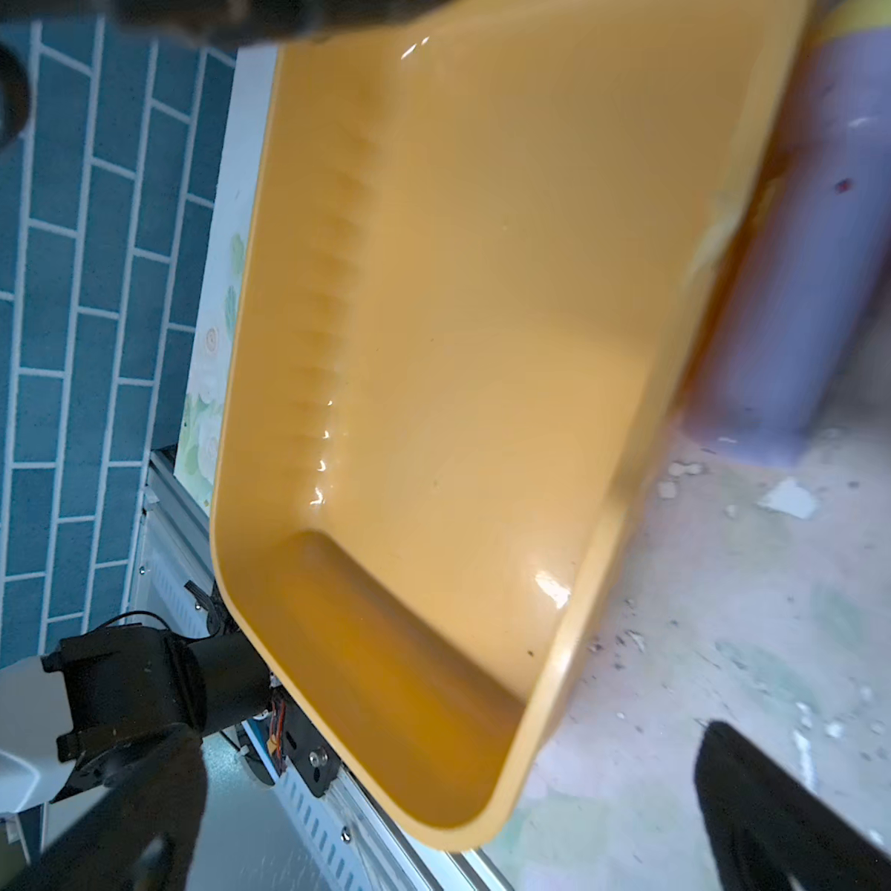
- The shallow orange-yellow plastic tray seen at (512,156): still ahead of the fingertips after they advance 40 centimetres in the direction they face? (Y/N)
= N
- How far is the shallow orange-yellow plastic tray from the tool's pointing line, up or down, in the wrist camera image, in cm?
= 10.4 up
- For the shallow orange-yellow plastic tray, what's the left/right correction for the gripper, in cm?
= 3.6 right
